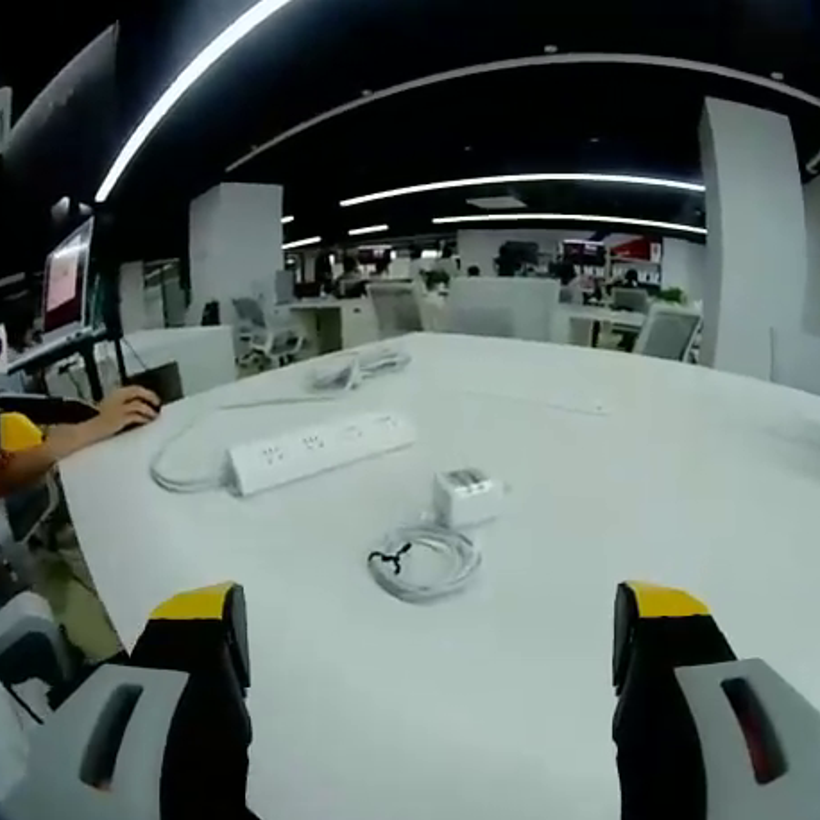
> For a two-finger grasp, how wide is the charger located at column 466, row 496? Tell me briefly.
It's about 0.054 m across.
